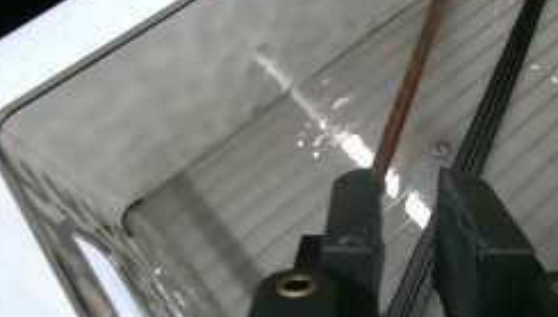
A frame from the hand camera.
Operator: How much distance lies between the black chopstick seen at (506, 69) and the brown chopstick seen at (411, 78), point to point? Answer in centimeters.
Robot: 4.4 cm
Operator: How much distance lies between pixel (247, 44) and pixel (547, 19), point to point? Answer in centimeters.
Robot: 14.8 cm
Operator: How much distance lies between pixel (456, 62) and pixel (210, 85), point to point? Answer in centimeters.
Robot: 11.5 cm
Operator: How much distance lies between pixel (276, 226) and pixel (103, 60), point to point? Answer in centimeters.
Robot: 9.1 cm
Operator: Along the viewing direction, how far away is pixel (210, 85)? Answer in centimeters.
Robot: 21.5 cm
